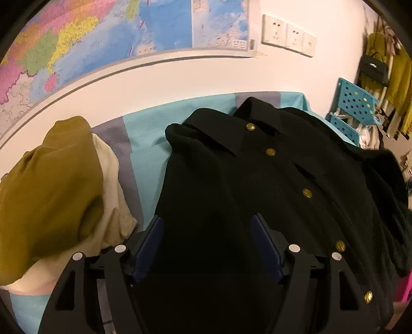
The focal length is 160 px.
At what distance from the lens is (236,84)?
1.096 ft

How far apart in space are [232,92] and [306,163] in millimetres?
240

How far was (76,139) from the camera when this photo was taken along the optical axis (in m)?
0.159

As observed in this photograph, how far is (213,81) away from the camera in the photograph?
1.006 feet

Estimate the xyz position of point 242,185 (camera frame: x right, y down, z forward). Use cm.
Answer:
(4.6, 1.0, 19.5)

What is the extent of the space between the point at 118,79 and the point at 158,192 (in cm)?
22.1

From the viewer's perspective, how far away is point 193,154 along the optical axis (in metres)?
0.217

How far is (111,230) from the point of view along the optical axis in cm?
13.5

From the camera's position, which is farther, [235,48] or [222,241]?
[235,48]

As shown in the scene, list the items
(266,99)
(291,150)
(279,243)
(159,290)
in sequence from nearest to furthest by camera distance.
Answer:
(279,243), (159,290), (291,150), (266,99)

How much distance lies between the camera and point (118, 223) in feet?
0.476

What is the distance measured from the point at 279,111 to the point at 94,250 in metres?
0.373

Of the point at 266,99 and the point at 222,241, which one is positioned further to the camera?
the point at 266,99

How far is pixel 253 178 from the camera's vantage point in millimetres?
202

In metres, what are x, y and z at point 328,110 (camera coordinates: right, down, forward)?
(0.622, -0.345, 0.585)

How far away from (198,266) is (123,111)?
29.7 centimetres

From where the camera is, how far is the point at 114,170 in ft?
0.614

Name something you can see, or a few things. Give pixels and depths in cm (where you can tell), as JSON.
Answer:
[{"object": "blue perforated basket", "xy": [352, 110]}, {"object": "large black coat", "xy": [231, 185], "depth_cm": 19.7}, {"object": "blue sheet", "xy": [147, 133], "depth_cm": 30.0}, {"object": "wall", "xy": [180, 77], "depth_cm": 27.1}]
